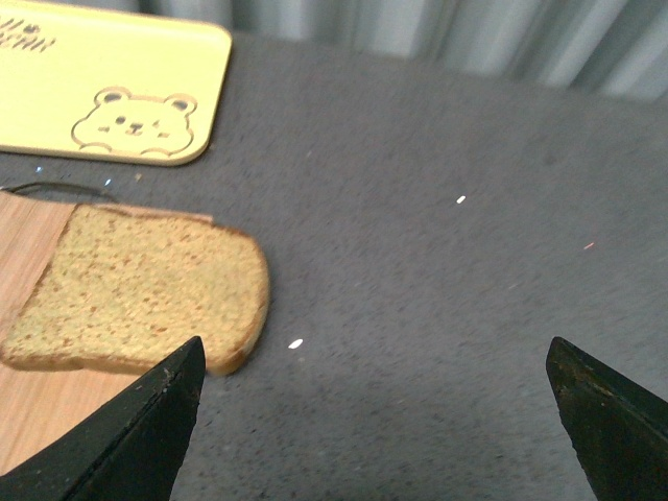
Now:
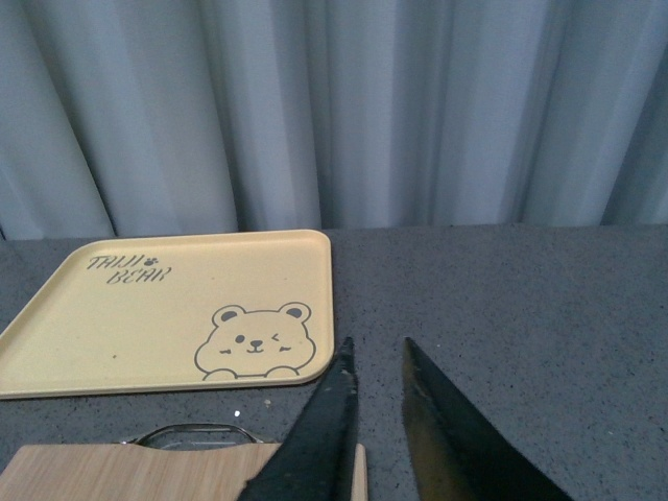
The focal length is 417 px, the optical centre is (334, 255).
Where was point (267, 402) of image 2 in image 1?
[138, 176]
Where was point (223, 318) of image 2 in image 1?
[107, 99]
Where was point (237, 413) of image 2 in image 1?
[108, 182]
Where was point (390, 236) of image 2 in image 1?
[299, 49]
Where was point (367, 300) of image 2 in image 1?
[256, 105]
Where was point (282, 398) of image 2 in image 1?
[152, 175]
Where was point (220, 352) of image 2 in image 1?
[98, 129]
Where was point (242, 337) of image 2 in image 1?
[123, 119]
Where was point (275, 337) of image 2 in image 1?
[155, 124]
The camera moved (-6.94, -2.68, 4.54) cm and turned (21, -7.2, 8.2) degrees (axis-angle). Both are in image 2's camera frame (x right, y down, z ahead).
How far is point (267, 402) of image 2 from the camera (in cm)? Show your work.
In image 1: (138, 176)
Lens distortion: small
Corrected for the turn = (138, 176) rotated by (-21, 7.2, -8.2) degrees = (199, 355)
Shift in x = 199 - 267 = -68 px
Pixels from centre = 199 - 334 = -135 px
Depth = (focal length * move right - pixels from centre * move ahead) / shift = (417 * (-6.94) - (-135) * 4.54) / (-68) = (-2893.98 - (-612.9)) / (-68) = -2281.08 / (-68) = 33.5 cm
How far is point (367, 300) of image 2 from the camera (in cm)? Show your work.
In image 1: (256, 105)
Lens distortion: small
Corrected for the turn = (256, 105) rotated by (-21, 7.2, -8.2) degrees = (304, 273)
Shift in x = 304 - 367 = -63 px
Pixels from centre = 304 - 334 = -30 px
Depth = (focal length * move right - pixels from centre * move ahead) / shift = (417 * (-6.94) - (-30) * 4.54) / (-63) = (-2893.98 - (-136.2)) / (-63) = -2757.78 / (-63) = 43.8 cm
